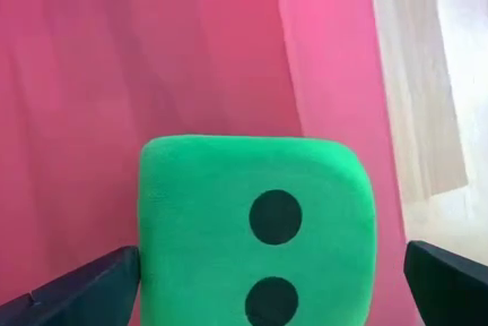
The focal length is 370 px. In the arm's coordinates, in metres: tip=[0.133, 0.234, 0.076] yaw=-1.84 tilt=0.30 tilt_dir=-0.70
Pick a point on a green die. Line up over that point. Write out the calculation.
Green die: pixel (256, 214)
Where the gripper would land: (282, 264)
Offset right in the image ≈ -0.008 m
Offset up in the image ≈ 0.015 m
Image right, in the arm's axes = (cos(yaw), sin(yaw)) = (cos(-1.84), sin(-1.84)) = (-0.266, -0.964)
Image up, in the arm's axes = (-sin(yaw), cos(yaw)) = (0.964, -0.266)
Move = offset right × image right + offset up × image up = -0.008 × (-0.266, -0.964) + 0.015 × (0.964, -0.266) = (0.017, 0.004) m
Goal = tip + move = (0.133, 0.234) + (0.017, 0.004) = (0.150, 0.238) m
Distance to move = √(0.017² + 0.004²) = 0.017 m
Lined up before moving (within 0.02 m)? 0.017 < 0.02, so yes
